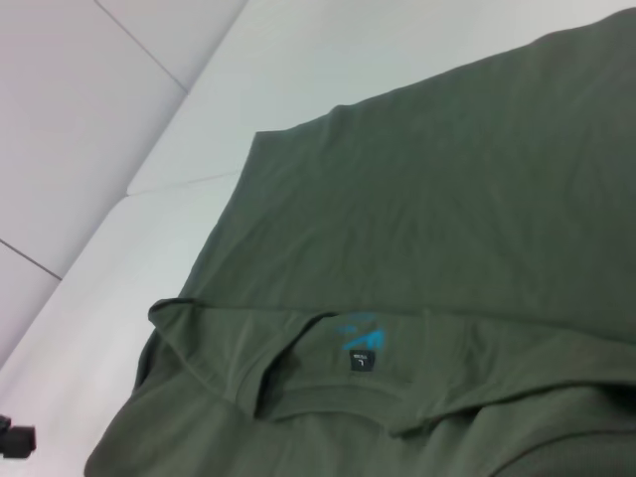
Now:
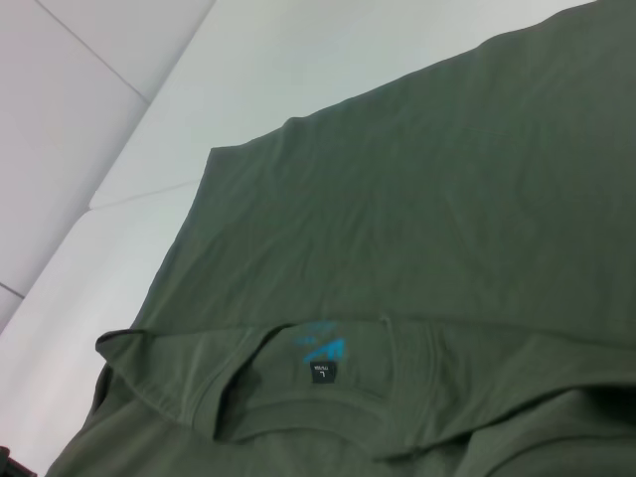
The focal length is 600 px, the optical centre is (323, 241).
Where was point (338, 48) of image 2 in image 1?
[387, 36]
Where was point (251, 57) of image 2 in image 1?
[299, 40]
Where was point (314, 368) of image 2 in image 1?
[353, 356]
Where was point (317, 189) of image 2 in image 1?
[361, 179]
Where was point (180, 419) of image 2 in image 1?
[225, 395]
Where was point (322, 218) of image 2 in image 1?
[365, 208]
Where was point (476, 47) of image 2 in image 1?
[530, 43]
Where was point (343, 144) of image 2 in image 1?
[389, 135]
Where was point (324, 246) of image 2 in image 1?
[366, 237]
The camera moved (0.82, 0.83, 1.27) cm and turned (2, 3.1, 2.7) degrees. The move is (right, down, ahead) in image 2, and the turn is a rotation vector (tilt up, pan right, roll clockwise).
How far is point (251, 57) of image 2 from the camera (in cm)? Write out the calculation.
In image 1: (299, 40)
Lens distortion: small
With the camera's turn undone = (299, 40) rotated by (-2, -3.1, -2.7) degrees = (258, 64)
Disparity in x = 258 − 251 = 7 px, too small to triangulate
Depth ≈ 85.1 cm
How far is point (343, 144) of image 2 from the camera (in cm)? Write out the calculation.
In image 1: (389, 135)
Lens distortion: small
With the camera's turn undone = (389, 135) rotated by (-2, -3.1, -2.7) degrees = (352, 155)
Disparity in y = 155 − 144 = 11 px
Pixels from centre = 155 − 241 = -86 px
Depth = (focal length × move down − pixels from centre × move ahead) / disparity = (600 × 0.83 − (-86) × 1.27) / 11 = (498 − (-109.22)) / 11 = 607.22 / 11 = 55.2 cm
